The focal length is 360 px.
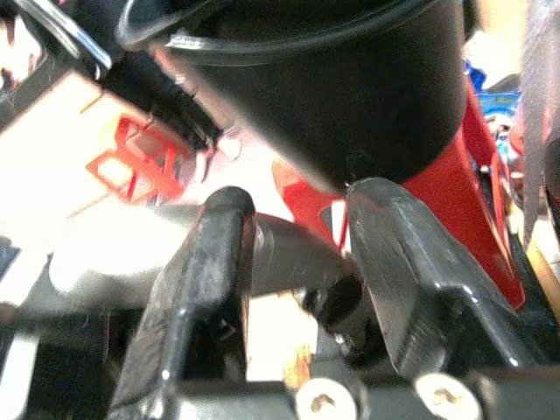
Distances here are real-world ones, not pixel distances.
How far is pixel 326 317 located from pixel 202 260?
0.517 m

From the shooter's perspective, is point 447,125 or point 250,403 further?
point 447,125

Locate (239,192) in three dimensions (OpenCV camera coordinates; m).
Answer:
(-0.010, -0.003, 0.087)

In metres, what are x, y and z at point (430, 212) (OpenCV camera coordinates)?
(0.031, 0.001, 0.073)

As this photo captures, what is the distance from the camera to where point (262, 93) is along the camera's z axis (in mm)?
277

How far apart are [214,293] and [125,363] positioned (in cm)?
2.2

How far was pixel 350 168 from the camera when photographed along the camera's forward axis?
0.368 metres

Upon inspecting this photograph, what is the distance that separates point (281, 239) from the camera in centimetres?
37.5

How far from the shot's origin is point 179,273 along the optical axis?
63 mm

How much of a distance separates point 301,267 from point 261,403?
1.165ft

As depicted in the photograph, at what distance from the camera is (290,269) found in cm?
39.2

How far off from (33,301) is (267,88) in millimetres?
237

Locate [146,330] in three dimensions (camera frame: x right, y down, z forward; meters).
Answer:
(-0.023, 0.022, 0.062)

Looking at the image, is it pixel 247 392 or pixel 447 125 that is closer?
pixel 247 392

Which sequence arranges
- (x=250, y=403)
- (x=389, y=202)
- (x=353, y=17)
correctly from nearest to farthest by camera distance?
(x=250, y=403), (x=389, y=202), (x=353, y=17)

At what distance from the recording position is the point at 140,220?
29.9cm

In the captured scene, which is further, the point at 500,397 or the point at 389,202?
the point at 389,202

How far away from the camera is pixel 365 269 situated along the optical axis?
0.091m

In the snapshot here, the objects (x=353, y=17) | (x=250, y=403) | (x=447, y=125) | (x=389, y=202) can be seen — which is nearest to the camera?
(x=250, y=403)

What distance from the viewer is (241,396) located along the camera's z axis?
0.173 ft

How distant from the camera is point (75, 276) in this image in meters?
0.268

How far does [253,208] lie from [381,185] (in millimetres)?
31
